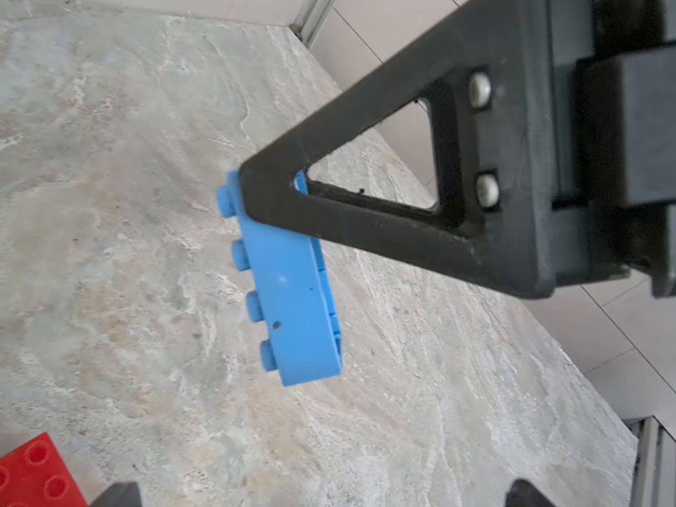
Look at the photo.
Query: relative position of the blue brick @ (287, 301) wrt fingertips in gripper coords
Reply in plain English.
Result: Approximately 1.1 centimetres to the left, 0.8 centimetres up and 5.6 centimetres forward.
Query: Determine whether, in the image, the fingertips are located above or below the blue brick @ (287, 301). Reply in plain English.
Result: In the image, the fingertips are below the blue brick @ (287, 301).
